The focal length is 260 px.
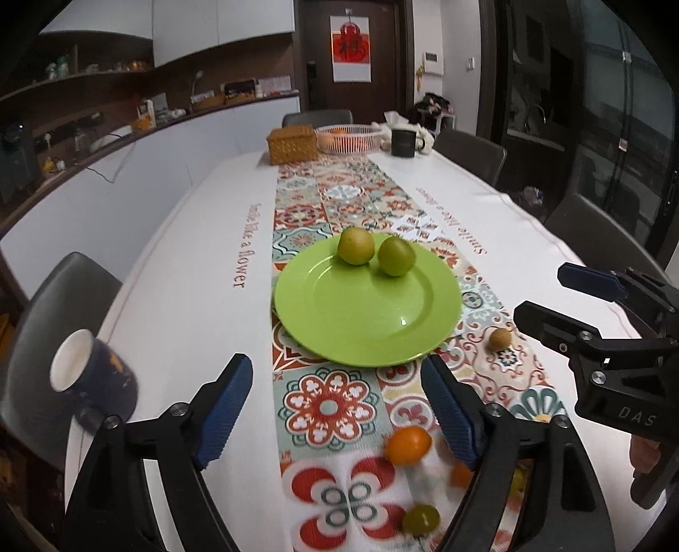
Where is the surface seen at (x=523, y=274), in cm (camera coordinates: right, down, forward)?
(29.7, -2.3, 33.9)

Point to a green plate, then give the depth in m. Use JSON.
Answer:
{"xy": [365, 314], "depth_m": 0.291}

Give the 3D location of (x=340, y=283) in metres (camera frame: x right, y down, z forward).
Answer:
(0.005, -0.007, 0.331)

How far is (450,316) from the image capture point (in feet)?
0.857

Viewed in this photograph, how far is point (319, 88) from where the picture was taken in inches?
68.67

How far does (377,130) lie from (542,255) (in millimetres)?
756

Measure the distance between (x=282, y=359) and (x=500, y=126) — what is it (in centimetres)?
208.3

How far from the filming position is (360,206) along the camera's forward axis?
19.74 inches

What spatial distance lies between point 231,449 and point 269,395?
66 mm

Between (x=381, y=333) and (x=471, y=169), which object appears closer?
(x=381, y=333)

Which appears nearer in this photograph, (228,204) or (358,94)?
(228,204)

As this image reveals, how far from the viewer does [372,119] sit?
2.009 meters

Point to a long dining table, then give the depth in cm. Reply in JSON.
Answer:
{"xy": [178, 272], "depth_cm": 37.5}

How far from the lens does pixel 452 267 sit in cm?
35.3

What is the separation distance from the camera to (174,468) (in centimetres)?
4.3

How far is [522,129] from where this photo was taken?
1.827 m

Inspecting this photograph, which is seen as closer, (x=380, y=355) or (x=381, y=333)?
(x=380, y=355)

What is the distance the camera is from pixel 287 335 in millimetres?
280

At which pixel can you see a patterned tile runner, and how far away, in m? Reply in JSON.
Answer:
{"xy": [340, 200], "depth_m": 0.527}

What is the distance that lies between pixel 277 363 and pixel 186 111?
219.0 cm
